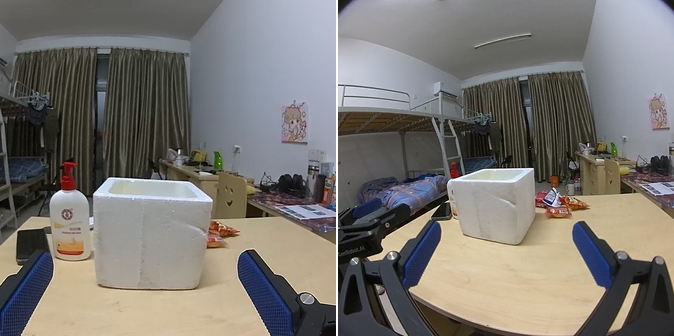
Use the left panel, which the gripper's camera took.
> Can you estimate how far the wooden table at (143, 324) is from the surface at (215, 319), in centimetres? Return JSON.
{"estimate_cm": 10.4}
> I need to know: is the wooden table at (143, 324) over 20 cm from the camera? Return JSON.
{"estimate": true}
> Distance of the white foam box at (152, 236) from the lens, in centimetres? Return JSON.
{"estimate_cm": 31.3}
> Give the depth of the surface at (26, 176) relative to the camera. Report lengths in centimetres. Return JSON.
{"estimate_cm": 258.8}
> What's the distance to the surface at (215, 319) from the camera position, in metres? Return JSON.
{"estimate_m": 0.259}
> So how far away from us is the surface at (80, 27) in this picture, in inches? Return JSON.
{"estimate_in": 124.1}
